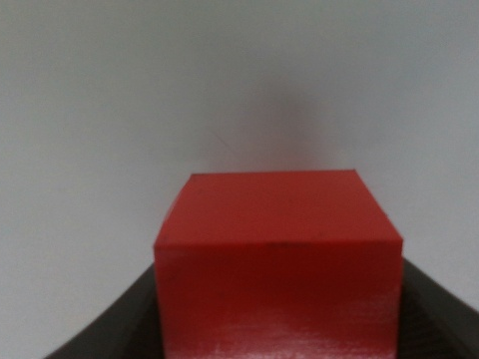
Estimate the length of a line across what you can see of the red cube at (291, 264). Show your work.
Actual size ≈ 5.2 cm
Edge pixels: (155, 264), (401, 264)
Size in pixels = 401 - 155 = 246 px
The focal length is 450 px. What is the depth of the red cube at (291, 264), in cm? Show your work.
Depth = focal length × actual size / size in pixels = 450 × 5.2 / 246 = 9.5 cm
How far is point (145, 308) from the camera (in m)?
0.10
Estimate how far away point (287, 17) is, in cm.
14.2
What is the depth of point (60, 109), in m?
0.15
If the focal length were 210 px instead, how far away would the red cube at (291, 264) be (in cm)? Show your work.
Depth = focal length × actual size / size in pixels = 210 × 5.2 / 246 = 4.4 cm
